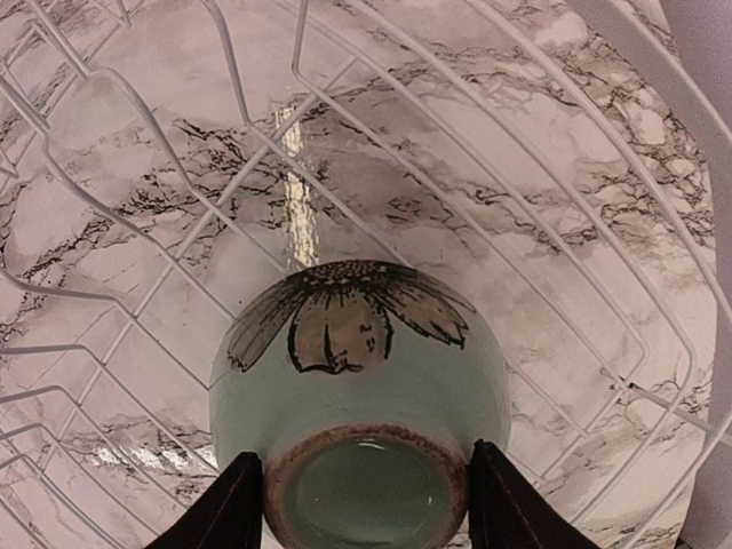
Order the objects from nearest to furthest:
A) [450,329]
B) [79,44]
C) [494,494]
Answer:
[494,494] → [450,329] → [79,44]

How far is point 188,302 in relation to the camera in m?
0.171

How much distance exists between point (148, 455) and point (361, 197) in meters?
0.173

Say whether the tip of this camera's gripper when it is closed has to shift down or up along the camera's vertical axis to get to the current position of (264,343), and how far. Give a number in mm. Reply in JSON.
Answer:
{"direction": "up", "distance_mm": 30}

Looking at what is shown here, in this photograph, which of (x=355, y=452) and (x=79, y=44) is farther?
(x=79, y=44)

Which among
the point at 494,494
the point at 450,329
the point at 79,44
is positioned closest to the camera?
the point at 494,494

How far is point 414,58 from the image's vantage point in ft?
0.544

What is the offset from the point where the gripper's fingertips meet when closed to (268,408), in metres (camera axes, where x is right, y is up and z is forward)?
(-0.025, 0.015, 0.005)

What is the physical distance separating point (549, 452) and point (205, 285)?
0.636ft

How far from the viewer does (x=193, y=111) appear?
6.53 inches

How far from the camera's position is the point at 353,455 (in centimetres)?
8.3

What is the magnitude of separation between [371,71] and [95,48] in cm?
15.6

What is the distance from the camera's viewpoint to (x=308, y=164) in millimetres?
168

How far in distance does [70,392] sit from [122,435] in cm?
4.0

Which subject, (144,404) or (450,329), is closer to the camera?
(450,329)

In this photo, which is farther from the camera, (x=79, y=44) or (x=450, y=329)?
(x=79, y=44)

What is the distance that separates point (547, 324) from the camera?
0.174 meters

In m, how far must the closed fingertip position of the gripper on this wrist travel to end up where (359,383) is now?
0.024

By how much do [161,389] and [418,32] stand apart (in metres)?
0.214

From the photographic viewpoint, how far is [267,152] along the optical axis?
0.550ft

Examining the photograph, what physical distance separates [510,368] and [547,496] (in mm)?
88

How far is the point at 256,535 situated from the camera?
8.4cm

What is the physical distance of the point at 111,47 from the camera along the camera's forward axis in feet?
0.533

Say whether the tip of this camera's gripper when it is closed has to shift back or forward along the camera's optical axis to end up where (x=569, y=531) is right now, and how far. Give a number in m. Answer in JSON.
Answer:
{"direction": "back", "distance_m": 0.041}

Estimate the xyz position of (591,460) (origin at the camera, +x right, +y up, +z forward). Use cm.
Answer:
(13.4, -10.7, 17.9)

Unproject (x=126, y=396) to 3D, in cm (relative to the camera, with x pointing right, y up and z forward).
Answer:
(-11.9, -6.4, 17.3)

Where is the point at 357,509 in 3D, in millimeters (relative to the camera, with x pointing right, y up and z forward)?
(0, -58, 85)
